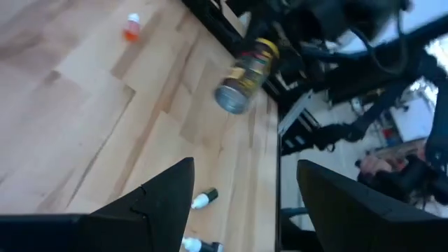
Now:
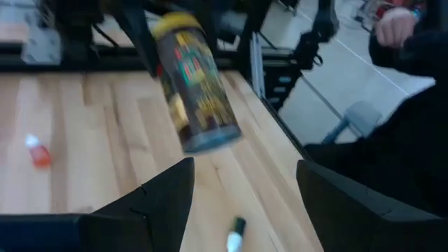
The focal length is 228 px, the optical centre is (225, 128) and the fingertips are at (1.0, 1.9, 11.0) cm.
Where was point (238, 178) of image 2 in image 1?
[229, 167]
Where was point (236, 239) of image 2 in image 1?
[205, 200]
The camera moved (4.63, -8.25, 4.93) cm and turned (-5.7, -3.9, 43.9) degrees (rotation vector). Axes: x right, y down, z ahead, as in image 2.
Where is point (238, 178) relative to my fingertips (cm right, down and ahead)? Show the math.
Match in image 1: (229, 167)
Lens distortion: small
With the camera's turn undone = (229, 167) rotated by (5.7, 3.9, -43.9) degrees = (261, 127)
Parallax in y = 127 − 178 = -51 px
Pixels from centre = 127 − 128 = -1 px
Depth = (focal length × move down − pixels from centre × move ahead) ÷ parallax = (228 × (-8.25) − (-1) × 4.93) ÷ (-51) = (-1881 − (-4.93)) ÷ (-51) = -1876.07 ÷ (-51) = 36.8 cm
Right of the camera = (x − centre x) × depth ÷ focal length = (238 − 225) × 36.8 ÷ 228 = 2.1 cm
Down from the camera = (y − centre y) × depth ÷ focal length = (178 − 128) × 36.8 ÷ 228 = 8.1 cm
Offset = (right, down, depth) − fingertips = (2.1, 8.1, 36.8) − (1.0, 1.9, 11.0) = (1.1, 6.2, 25.8) cm
Between the fingers? no
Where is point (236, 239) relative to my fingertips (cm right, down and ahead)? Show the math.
Match in image 1: (205, 200)
Lens distortion: small
With the camera's turn undone = (205, 200) rotated by (5.7, 3.9, -43.9) degrees = (266, 166)
Parallax in y = 166 − 239 = -73 px
Pixels from centre = 166 − 128 = 38 px
Depth = (focal length × move down − pixels from centre × move ahead) ÷ parallax = (228 × (-8.25) − 38 × 4.93) ÷ (-73) = (-1881 − 187.34) ÷ (-73) = -2068.34 ÷ (-73) = 28.3 cm
Right of the camera ≈ 1.4 cm
Down from the camera ≈ 14.0 cm
Offset = (right, down, depth) − fingertips = (1.4, 14.0, 28.3) − (1.0, 1.9, 11.0) = (0.4, 12.1, 17.3) cm
Between the fingers? no
